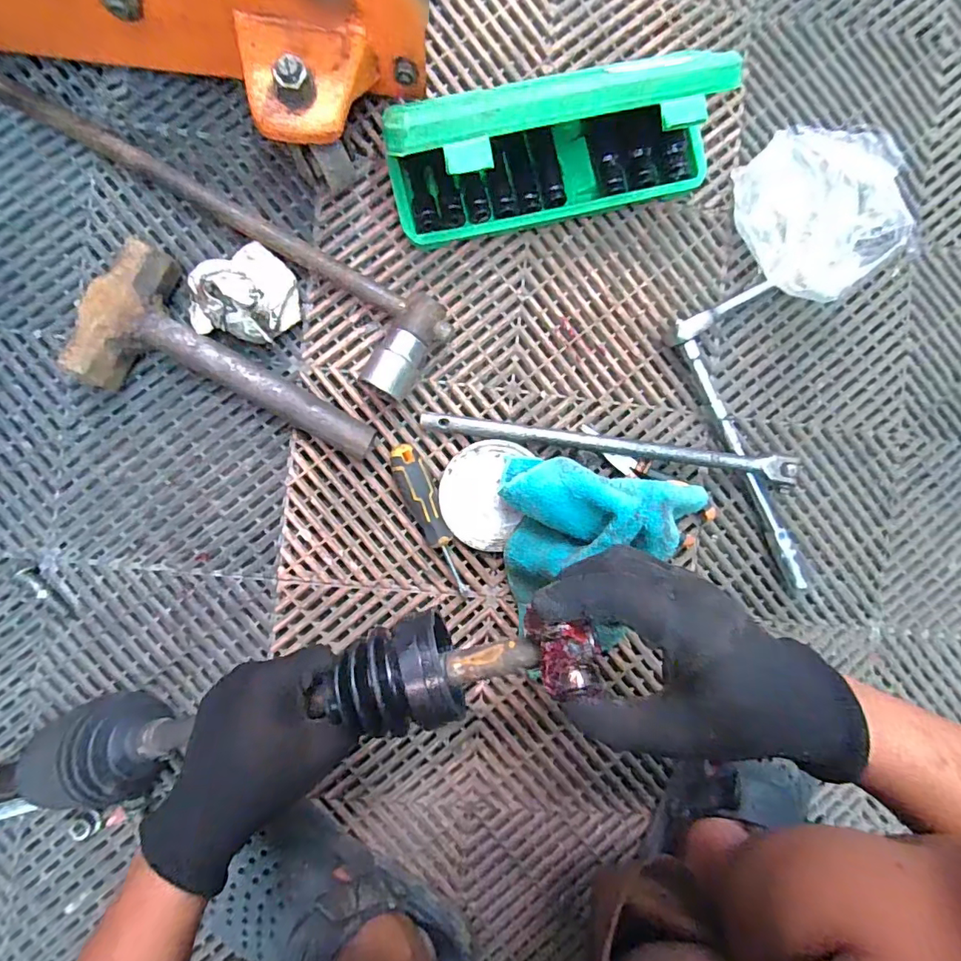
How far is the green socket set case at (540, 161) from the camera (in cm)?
43.2
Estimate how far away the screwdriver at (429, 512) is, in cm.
46.5
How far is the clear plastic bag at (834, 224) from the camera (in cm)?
46.4
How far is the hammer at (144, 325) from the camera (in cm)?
44.0
